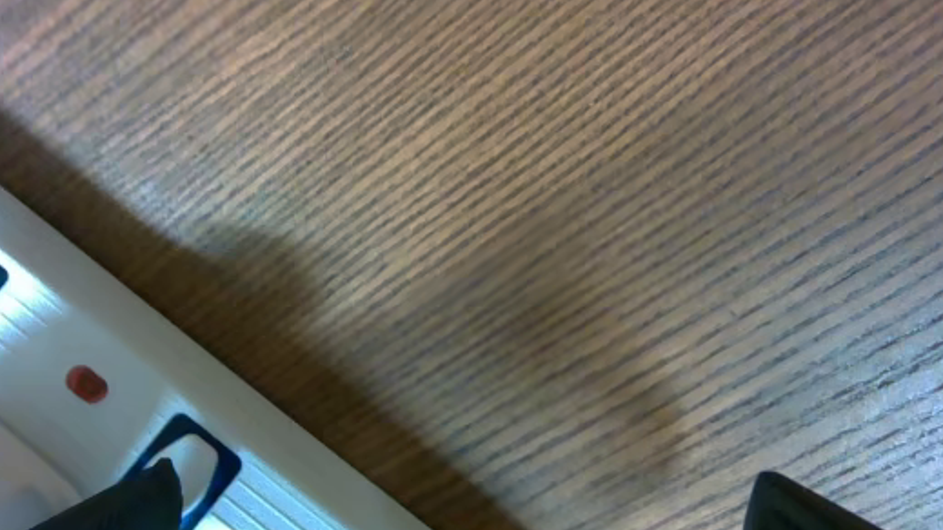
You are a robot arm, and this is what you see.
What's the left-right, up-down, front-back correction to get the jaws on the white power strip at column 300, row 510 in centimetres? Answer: Reaching the white power strip at column 300, row 510 means the fingers travel 2.8 centimeters to the left, 0.8 centimeters down and 0.6 centimeters forward.
